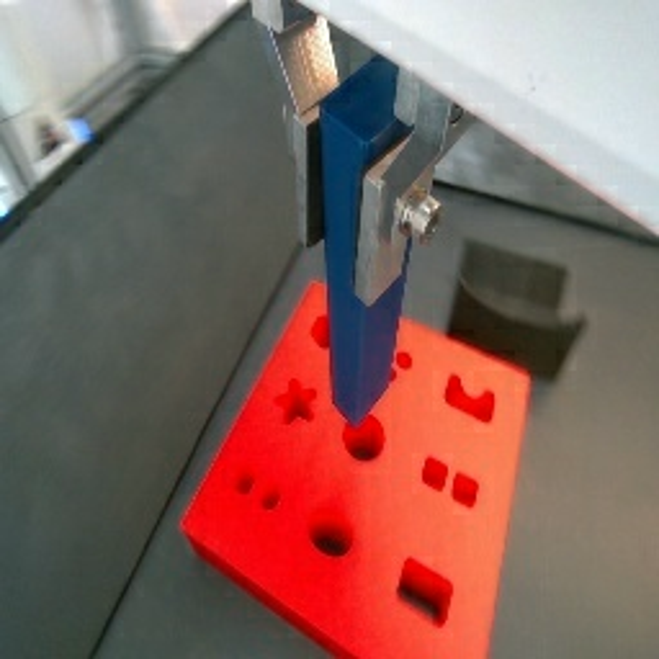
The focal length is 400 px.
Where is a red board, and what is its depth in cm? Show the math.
Location: (384, 536)
Endpoints: (234, 424), (502, 545)
Apparent span = √((502 − 234)² + (545 − 424)²) = 294 px
Physical span ≈ 22.8 cm
Depth = focal length × physical span ÷ apparent span = 400 × 22.8 ÷ 294 = 31.0 cm
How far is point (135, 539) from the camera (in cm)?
34.9
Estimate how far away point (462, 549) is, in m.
0.300
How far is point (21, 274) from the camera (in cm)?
32.3
